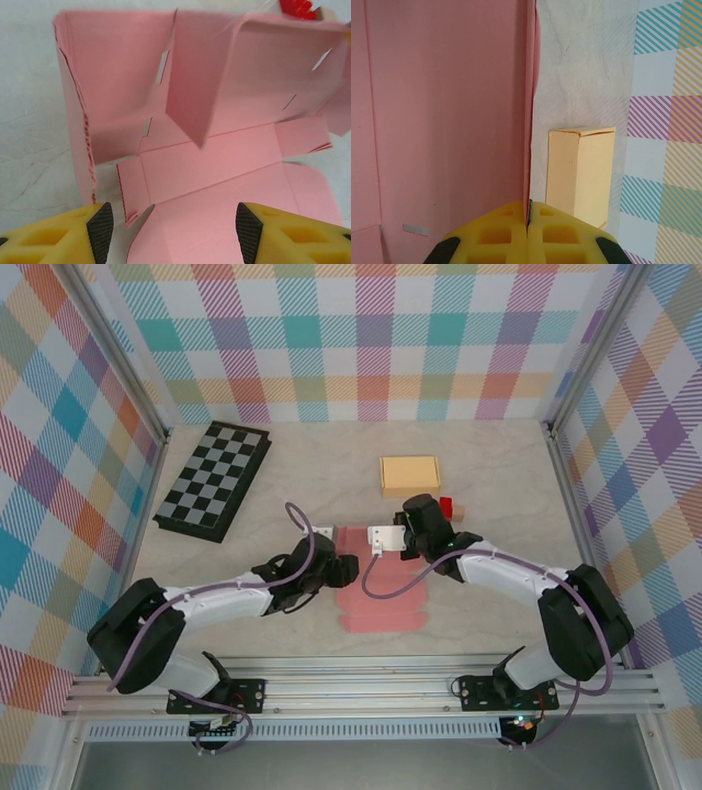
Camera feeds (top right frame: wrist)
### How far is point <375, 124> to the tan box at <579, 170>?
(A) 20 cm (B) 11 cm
A

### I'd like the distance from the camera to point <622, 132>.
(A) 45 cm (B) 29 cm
A

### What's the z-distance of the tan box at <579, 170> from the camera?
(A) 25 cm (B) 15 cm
A

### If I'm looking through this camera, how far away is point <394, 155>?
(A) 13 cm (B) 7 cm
A

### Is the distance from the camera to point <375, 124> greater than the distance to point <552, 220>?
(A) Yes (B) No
A

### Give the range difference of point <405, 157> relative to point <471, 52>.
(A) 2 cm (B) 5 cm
A

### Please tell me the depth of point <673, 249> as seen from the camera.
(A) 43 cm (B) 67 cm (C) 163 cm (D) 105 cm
A

